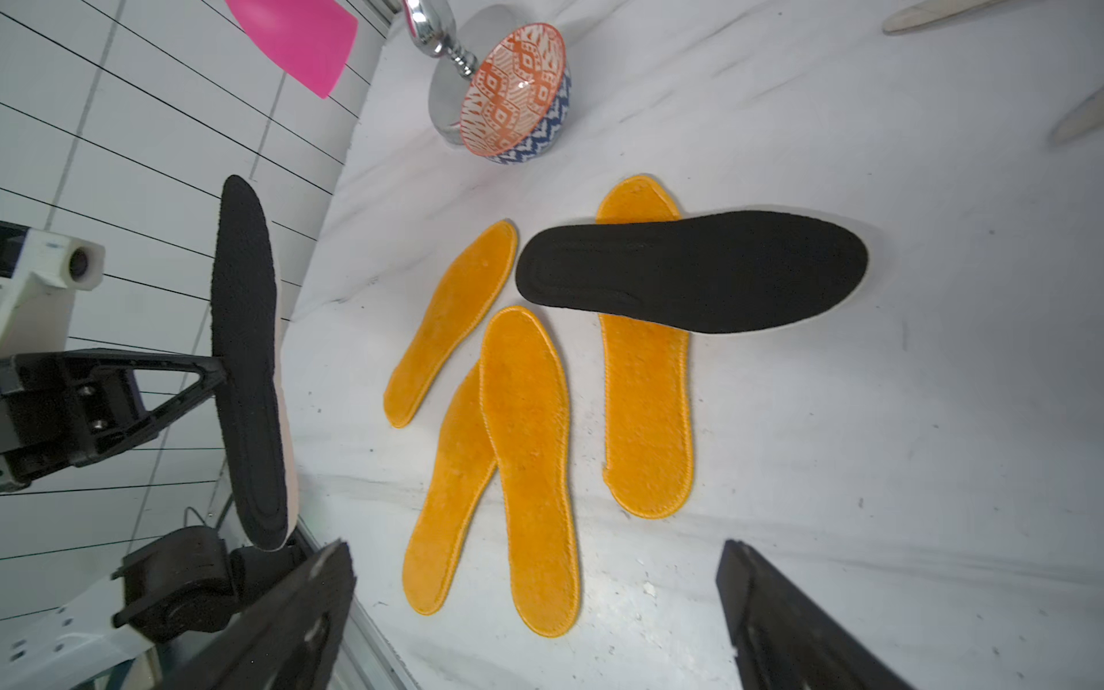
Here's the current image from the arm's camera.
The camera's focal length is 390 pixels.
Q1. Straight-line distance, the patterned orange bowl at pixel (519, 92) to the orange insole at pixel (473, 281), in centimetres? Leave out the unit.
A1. 18.2

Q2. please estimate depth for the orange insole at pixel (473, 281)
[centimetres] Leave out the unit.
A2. 39.7

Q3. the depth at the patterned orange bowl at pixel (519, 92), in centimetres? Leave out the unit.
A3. 38.6

